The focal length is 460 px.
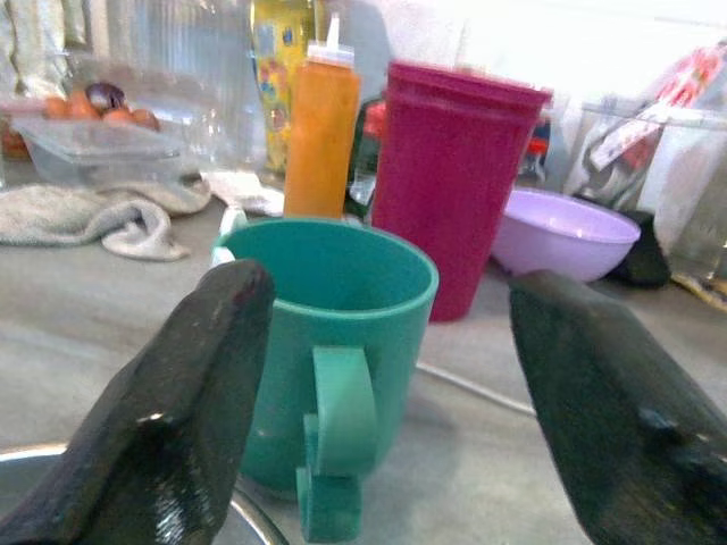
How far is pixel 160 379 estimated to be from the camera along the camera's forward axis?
5.9 centimetres

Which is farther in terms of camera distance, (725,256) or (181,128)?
(181,128)

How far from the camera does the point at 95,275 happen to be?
31.3 cm

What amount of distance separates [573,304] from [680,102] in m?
0.504

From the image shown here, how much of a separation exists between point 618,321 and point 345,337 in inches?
3.41

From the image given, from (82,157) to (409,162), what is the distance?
0.948 feet

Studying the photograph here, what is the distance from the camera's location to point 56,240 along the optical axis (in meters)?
0.339

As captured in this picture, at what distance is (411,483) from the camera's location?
0.636 ft

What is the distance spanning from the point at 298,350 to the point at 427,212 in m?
0.174

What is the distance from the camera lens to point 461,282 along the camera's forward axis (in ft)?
1.049

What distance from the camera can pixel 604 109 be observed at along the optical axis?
19.33 inches

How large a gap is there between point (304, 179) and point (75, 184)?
0.672 ft

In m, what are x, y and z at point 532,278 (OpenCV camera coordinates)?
(0.033, 0.003, 0.091)

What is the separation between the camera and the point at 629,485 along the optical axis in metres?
0.061

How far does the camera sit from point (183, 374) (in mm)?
59

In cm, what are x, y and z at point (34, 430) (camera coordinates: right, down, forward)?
(-13.5, 6.8, 18.9)

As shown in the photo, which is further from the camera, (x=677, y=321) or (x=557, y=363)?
(x=677, y=321)

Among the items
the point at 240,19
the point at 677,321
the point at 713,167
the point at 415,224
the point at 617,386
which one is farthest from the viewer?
the point at 240,19

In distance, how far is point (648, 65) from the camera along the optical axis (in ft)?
1.652

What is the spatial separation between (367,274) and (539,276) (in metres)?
0.126

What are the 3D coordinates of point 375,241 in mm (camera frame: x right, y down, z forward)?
(5, -11, 206)

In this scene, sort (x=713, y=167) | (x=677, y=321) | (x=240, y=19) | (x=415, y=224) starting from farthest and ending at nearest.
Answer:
(x=240, y=19), (x=713, y=167), (x=677, y=321), (x=415, y=224)

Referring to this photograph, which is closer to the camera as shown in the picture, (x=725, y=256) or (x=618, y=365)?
(x=618, y=365)
